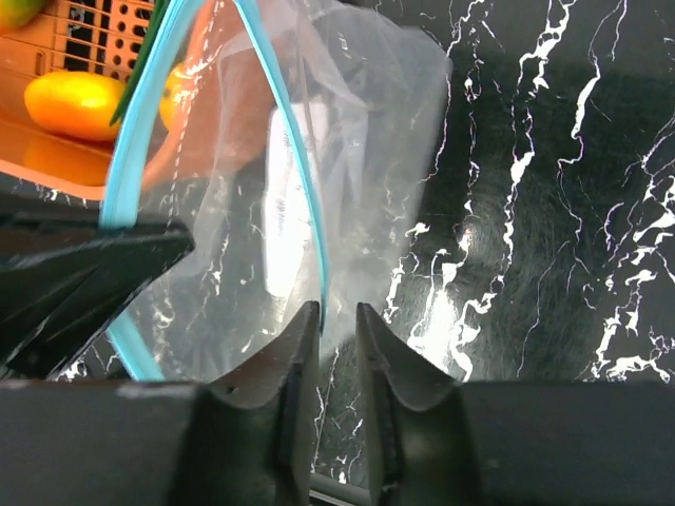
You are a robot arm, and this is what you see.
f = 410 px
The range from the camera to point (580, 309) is 35.9 centimetres.
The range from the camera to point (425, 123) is 36.6 centimetres.
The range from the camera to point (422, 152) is 37.1 centimetres.
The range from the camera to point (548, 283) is 36.2 centimetres.
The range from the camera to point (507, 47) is 34.0 centimetres.
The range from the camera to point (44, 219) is 13.9 centimetres.
